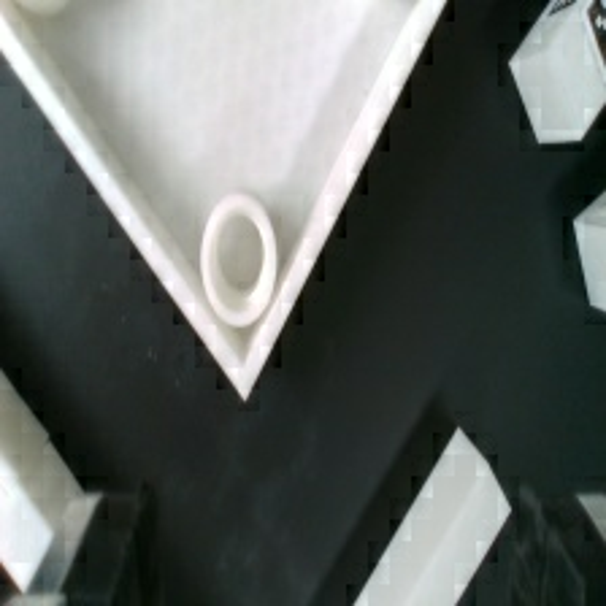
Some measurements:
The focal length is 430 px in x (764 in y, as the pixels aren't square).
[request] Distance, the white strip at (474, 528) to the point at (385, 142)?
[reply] 116 millimeters
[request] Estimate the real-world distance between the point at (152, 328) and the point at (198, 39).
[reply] 81 millimeters
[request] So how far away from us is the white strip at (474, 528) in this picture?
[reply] 210 millimeters
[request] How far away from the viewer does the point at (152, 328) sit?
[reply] 209 millimeters
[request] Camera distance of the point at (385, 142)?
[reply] 217 millimeters
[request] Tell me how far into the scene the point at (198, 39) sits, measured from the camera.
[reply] 197 millimeters
